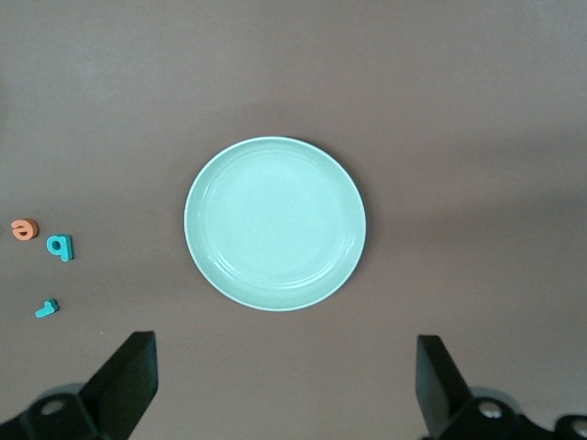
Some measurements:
Input: Is the gripper lined up with the green plate near (275, 223) to within 2 centimeters? Answer yes or no.
Output: No.
Input: How far does the arm still need to advance before the fingertips are even with the green plate near (275, 223)?
Output: ~33.9 centimeters.
